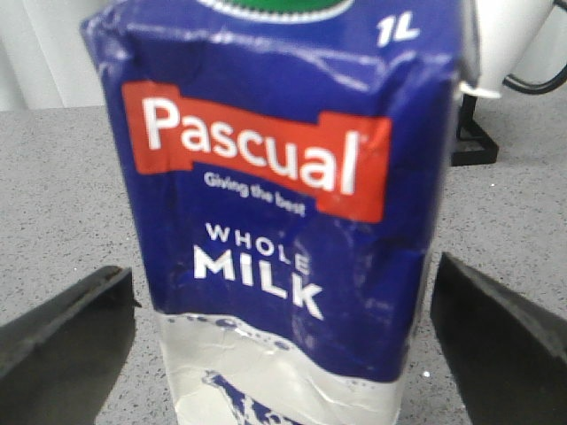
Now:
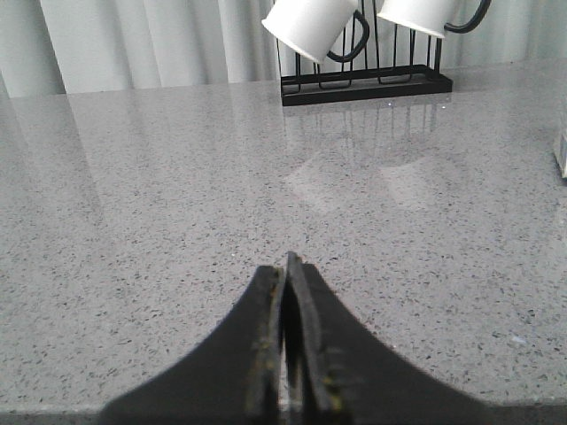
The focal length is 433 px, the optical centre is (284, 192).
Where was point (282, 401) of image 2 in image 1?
out of view
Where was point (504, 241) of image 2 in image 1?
out of view
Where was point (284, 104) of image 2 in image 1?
hidden
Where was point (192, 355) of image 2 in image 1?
on the gripper
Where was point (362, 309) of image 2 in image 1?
out of view
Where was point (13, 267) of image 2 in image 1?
out of view
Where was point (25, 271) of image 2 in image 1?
out of view
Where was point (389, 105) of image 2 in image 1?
hidden
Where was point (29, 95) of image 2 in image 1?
out of view
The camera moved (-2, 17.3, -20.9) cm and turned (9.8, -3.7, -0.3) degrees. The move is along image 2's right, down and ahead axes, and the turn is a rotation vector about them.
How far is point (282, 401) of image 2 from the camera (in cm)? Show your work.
Same point in image 1: out of view, so can't triangulate
Depth by eye ≈ 17.6 cm
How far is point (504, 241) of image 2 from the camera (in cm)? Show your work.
Same point in image 1: out of view, so can't triangulate
Depth by eye ≈ 26.0 cm
